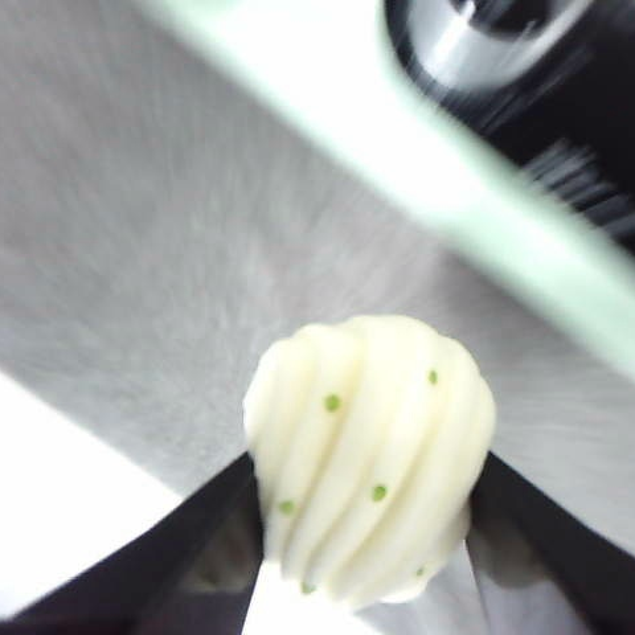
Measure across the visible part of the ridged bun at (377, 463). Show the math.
Physical size ≈ 5.0 cm
Opposite edges: (354, 318), (399, 602)
Size in pixels = √((399 − 354)² + (602 − 318)²) = 288 px
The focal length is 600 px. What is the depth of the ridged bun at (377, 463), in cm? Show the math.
Depth = focal length × physical size / size in pixels = 600 × 5.0 / 288 = 10.4 cm
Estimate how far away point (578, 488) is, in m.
0.208
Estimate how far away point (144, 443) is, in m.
0.223
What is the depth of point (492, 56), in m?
0.117
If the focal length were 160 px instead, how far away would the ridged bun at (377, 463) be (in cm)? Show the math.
Depth = focal length × physical size / size in pixels = 160 × 5.0 / 288 = 2.8 cm
